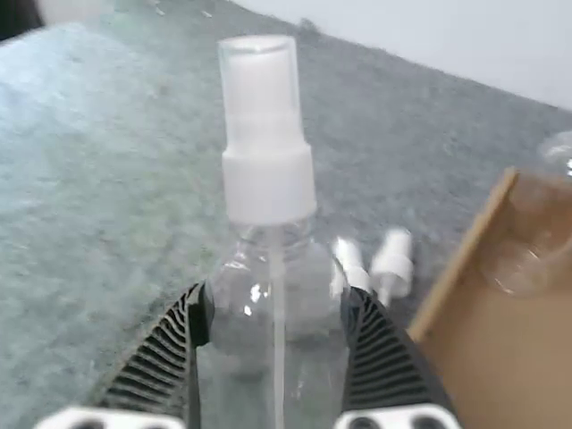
What's the 3D distance the spot at [98, 269] to the spot at [21, 386]? A rough figure will do. Write numbers in words. three inches
What's the 3D distance the spot at [372, 311] to the spot at [111, 272]? A rough figure will do. Write numbers in words. eight inches
What's the 3D distance the spot at [21, 210] to the spot at [351, 19]? A rough figure will do. Write numbers in words. eighteen inches
